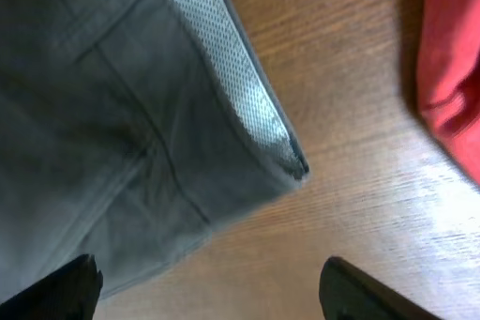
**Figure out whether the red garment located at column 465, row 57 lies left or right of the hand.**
Right.

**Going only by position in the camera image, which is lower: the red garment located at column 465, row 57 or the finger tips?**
The finger tips.

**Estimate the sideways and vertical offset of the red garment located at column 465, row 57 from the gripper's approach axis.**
8.0 centimetres to the right, 6.1 centimetres up.

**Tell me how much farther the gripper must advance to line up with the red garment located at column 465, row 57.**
2.7 centimetres.

